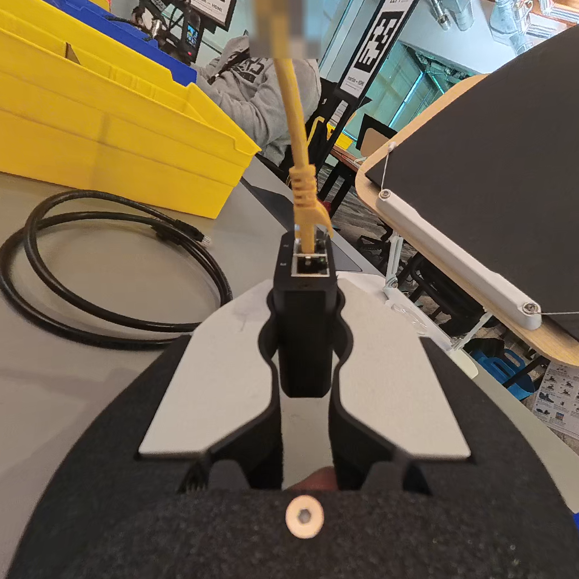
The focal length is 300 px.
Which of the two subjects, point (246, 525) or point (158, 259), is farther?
point (158, 259)

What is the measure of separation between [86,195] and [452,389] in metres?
0.285

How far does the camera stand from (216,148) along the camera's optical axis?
326 millimetres

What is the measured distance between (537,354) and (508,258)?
13.750 ft

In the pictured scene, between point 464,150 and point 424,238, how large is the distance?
0.415 ft

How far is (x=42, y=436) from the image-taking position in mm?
138

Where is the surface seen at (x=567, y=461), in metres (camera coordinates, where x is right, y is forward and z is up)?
(0.355, 0.353, -0.220)

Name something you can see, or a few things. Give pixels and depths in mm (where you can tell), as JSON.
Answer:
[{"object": "black switch", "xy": [304, 336], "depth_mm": 106}, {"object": "tilted black panel", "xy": [533, 163], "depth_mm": 318}, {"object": "yellow ethernet cord", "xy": [300, 163]}]

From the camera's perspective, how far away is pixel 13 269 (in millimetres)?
199

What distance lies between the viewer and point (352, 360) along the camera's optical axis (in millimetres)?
83

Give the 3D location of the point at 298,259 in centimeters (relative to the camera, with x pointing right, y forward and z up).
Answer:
(0.4, 11.3, 1.1)

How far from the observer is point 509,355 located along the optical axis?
1.962 meters

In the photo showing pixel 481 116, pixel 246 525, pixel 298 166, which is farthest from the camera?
pixel 481 116

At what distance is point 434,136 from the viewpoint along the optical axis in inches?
14.66

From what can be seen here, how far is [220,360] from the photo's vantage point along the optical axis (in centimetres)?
8.5

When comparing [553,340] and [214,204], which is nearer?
[553,340]

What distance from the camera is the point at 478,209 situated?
314mm

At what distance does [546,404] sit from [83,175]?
2421 mm
